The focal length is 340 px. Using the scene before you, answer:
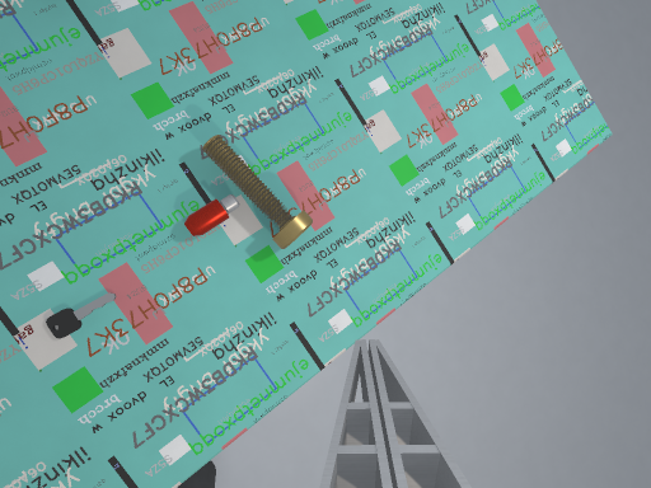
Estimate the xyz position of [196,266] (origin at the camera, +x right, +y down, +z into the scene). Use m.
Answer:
(-0.112, 0.019, 0.290)

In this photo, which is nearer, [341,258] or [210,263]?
[210,263]

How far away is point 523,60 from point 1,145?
0.53 metres

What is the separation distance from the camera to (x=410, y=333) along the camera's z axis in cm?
110.1

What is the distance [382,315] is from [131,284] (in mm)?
225

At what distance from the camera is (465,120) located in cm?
37.4

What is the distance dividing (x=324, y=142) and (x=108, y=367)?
26.9 cm

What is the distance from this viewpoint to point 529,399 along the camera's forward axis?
47.10 inches

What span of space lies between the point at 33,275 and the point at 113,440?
14.3cm

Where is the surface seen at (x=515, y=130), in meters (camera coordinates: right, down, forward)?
(0.221, -0.132, 0.391)

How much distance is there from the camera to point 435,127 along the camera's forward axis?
36.3 centimetres

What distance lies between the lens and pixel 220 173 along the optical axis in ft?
0.99

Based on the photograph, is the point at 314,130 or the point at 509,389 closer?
the point at 314,130

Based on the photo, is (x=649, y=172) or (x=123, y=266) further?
(x=649, y=172)

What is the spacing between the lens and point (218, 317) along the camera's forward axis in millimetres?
291

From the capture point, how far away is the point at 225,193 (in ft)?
0.99

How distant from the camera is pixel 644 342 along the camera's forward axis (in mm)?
1356
